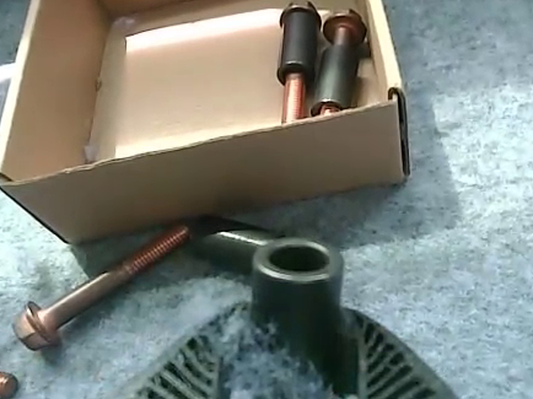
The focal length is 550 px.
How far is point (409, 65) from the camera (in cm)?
26.3
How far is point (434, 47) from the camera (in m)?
0.266
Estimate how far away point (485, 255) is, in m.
0.207
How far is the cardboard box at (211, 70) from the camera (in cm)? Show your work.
Real size ≈ 15.2 cm
Endpoints: (9, 90), (394, 52)
Apparent size = √((394 - 9)² + (90 - 52)²) = 387 px
Distance from the camera = focal length × real size / apparent size = 550 × 15.2 / 387 = 21.6 cm
